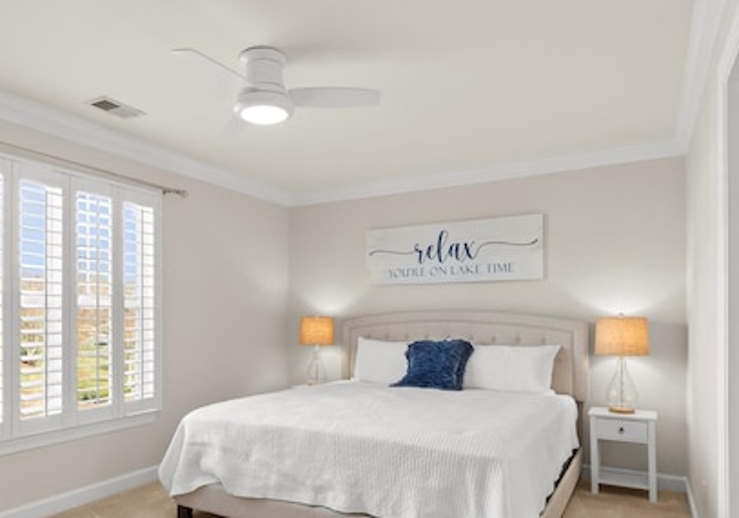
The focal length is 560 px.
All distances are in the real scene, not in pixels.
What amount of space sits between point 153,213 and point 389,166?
78.6 inches

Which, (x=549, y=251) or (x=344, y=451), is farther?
(x=549, y=251)

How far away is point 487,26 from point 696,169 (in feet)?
5.44

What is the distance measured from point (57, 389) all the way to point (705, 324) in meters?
3.72

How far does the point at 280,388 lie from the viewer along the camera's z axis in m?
5.66

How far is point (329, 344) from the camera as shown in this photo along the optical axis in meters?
5.40

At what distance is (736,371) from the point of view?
87.3 inches

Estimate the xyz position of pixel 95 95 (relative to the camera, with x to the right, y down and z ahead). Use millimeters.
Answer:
(-1628, -957, 3326)

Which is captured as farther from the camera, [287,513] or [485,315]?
[485,315]

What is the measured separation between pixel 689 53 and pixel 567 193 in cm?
182

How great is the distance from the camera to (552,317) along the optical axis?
15.4 feet

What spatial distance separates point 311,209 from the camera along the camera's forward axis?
5.86m

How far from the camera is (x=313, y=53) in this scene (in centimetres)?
290

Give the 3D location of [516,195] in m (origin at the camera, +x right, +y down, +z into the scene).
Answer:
(1.22, -0.51, 4.97)

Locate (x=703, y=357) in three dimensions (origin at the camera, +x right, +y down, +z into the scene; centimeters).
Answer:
(168, 51, 298)

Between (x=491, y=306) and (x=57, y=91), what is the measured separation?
142 inches

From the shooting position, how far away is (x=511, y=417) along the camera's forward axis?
3.20m

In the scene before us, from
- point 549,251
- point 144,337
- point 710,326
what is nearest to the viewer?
point 710,326

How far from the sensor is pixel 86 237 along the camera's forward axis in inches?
146

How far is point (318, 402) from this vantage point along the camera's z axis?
11.8ft

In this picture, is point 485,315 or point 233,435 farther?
point 485,315

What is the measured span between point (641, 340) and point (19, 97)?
172 inches

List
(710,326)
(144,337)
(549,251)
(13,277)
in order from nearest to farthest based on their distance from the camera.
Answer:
(710,326) < (13,277) < (144,337) < (549,251)
